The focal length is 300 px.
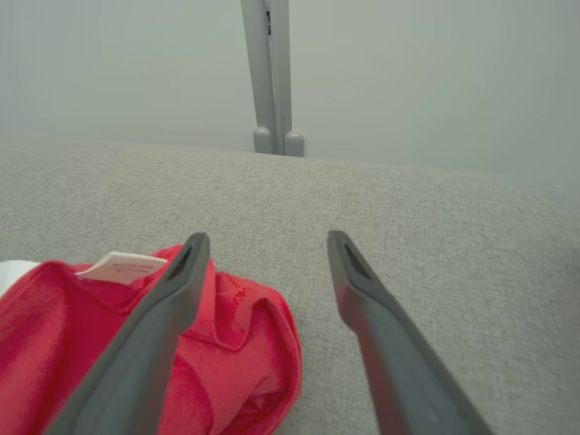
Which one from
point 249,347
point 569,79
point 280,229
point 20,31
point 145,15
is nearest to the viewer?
point 249,347

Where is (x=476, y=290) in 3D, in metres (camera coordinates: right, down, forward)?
(0.111, 0.044, 0.189)

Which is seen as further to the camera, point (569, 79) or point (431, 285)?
point (569, 79)

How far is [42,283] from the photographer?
0.113m

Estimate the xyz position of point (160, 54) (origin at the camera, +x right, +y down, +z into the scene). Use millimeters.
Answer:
(-251, -318, 548)

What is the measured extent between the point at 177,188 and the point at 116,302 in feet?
0.485

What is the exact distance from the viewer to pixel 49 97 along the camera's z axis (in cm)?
68.5

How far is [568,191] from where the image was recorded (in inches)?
10.45

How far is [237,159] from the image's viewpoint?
307 mm

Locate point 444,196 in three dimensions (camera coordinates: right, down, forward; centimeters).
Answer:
(12.6, -1.8, 25.9)

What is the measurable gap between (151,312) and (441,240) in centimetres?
20.4

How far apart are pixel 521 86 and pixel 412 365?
534 millimetres

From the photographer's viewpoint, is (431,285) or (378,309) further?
(431,285)

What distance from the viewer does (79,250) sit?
0.211 m

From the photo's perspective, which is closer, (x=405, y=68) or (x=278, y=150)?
(x=405, y=68)

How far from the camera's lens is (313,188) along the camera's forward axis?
0.268 meters

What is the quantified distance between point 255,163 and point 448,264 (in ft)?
0.620

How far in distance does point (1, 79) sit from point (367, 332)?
1.059m

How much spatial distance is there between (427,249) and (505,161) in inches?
16.90

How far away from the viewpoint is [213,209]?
0.800 ft

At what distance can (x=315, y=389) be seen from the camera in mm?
148

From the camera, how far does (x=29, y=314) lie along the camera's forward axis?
0.352 feet

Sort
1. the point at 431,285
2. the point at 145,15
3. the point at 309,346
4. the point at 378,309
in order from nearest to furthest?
the point at 378,309, the point at 309,346, the point at 431,285, the point at 145,15
